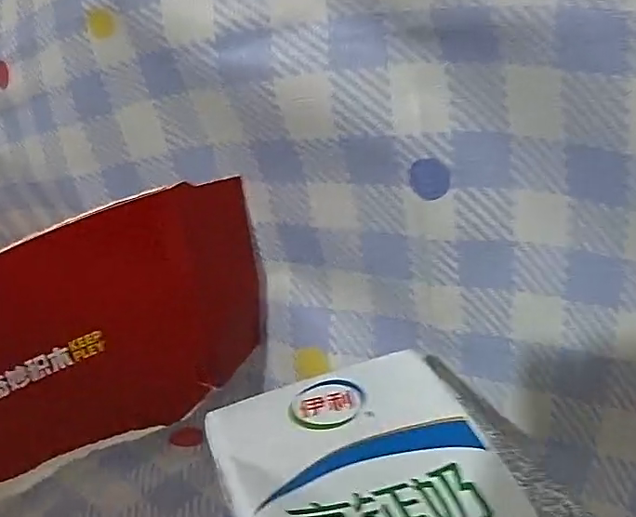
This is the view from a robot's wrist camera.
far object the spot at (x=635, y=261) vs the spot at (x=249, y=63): the spot at (x=249, y=63)
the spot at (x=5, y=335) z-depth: 0.16 m
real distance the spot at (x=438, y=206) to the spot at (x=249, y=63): 0.07 m
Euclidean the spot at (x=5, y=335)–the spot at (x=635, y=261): 0.18 m
